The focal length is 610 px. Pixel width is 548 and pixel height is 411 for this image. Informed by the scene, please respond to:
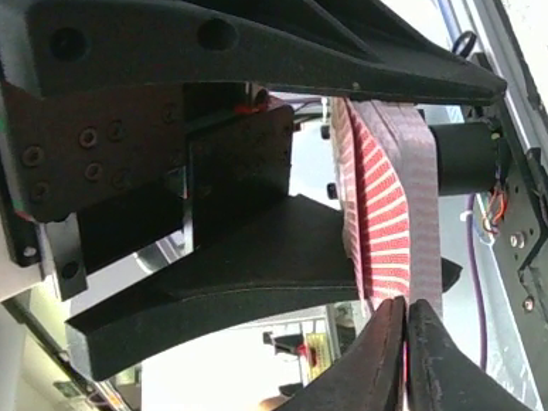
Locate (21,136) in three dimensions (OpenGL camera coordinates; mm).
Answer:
(-58, 16, -162)

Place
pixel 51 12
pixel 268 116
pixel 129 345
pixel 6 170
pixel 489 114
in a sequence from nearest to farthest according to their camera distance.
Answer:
1. pixel 51 12
2. pixel 6 170
3. pixel 129 345
4. pixel 268 116
5. pixel 489 114

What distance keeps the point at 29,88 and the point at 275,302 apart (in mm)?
95

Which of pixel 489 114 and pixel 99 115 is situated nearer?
pixel 99 115

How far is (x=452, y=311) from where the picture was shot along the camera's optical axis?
69.3cm

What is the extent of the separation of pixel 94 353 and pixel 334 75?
104 millimetres

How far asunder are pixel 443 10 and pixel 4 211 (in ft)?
1.872

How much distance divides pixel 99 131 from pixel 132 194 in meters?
0.034

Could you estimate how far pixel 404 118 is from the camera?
0.156 metres

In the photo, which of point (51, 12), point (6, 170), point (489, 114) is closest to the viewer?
point (51, 12)

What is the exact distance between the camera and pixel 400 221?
0.494ft

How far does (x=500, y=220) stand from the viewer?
515 millimetres

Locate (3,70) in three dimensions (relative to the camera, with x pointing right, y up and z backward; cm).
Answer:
(-5.8, 3.0, -15.2)

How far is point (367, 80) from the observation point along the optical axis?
0.162 metres

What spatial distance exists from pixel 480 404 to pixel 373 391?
0.015 meters

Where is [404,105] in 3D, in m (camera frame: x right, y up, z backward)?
(0.035, 0.027, -0.164)

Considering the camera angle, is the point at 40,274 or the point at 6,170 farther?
the point at 40,274

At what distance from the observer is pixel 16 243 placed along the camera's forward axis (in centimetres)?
18.6

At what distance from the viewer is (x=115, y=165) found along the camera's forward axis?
0.606 feet

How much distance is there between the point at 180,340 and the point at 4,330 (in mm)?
4704

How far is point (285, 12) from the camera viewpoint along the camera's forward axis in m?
0.184

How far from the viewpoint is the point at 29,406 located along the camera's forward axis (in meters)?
4.691

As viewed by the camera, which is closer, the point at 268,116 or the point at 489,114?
the point at 268,116
